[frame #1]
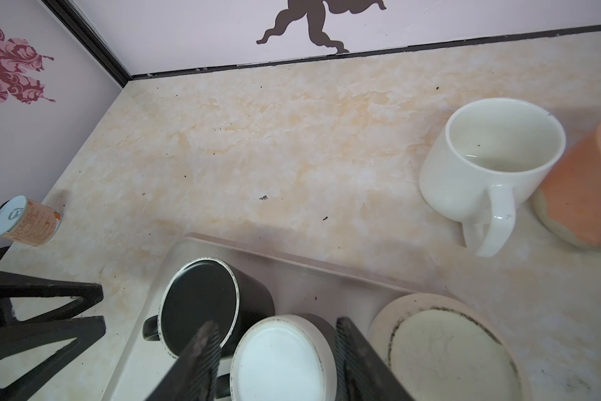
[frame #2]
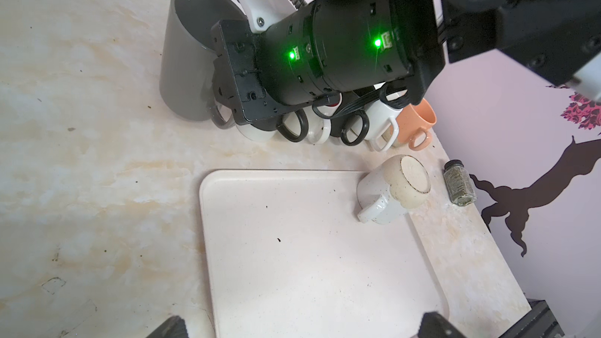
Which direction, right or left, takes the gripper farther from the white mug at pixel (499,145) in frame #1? left
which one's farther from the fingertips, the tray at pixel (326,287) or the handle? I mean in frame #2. handle
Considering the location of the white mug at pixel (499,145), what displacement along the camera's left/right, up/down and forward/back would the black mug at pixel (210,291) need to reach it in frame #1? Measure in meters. right 0.302, up 0.131, forward 0.049
